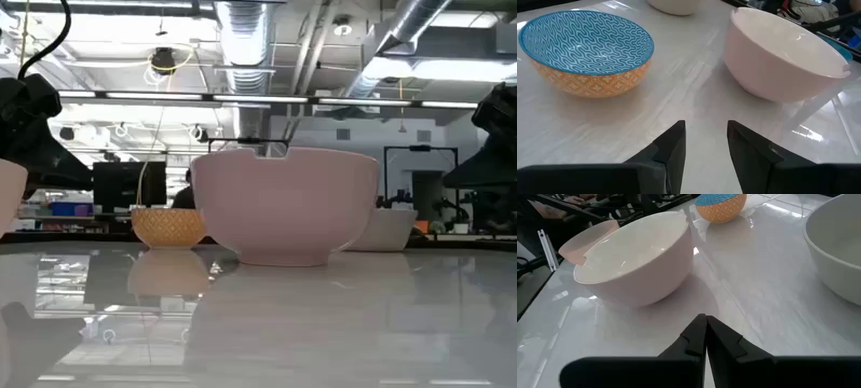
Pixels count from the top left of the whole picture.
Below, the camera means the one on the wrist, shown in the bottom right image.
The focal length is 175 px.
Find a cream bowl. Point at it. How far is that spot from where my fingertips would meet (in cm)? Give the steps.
Where the fingertips would meet: at (706, 321), depth ~ 10.9 cm
Cream bowl: at (636, 258), depth ~ 34.3 cm
Ahead = object depth - fingertip depth = 34.3 - 10.9 = 23.4 cm
Right of the fingertips ~ -11.6 cm
Down from the fingertips ~ -8.4 cm
Straight-line distance = sqrt(ahead**2 + right**2 + down**2) = sqrt(23.4**2 + (-11.6)**2 + (-8.4)**2) = 27.4 cm
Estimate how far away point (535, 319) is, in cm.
39.2
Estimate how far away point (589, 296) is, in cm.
38.7
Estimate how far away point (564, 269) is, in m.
0.574
